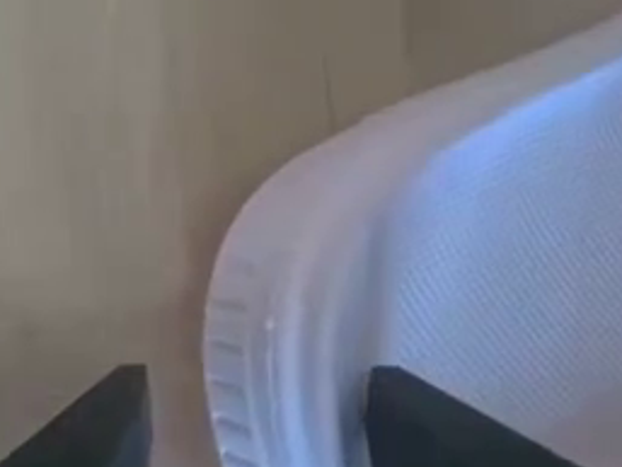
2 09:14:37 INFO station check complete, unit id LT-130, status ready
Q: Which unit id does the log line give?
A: The log line gives the unit id LT-130.
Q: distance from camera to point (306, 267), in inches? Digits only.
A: 4.4
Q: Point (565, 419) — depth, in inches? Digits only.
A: 6.1
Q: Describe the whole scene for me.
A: A pale object with a rounded edge, a ribbed outer side and a finely textured inner surface fills much of the view. It rests on a tan surface that looks like wood. Two dark gripper fingertips show at the bottom, and the picture is rather blurry.
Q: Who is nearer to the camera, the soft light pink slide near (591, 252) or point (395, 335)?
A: point (395, 335)
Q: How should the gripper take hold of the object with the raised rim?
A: Close the fingers gently on either side of its raised rim, then lift slowly.
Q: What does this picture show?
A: It shows a blurry close-up of a pale, round-edged object with a textured inside on a tan surface, with dark gripper tips near it.
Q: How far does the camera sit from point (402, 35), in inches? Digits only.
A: 5.6
